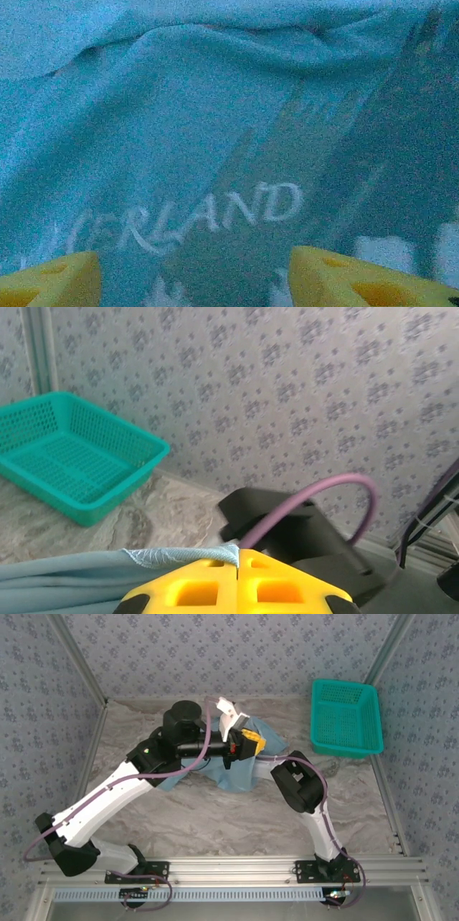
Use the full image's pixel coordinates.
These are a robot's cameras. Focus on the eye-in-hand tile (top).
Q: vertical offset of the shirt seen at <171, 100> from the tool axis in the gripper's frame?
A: up 0.020 meters
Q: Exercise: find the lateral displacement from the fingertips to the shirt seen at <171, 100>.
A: left 0.009 meters
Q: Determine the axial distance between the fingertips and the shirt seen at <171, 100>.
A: roughly 0.080 meters
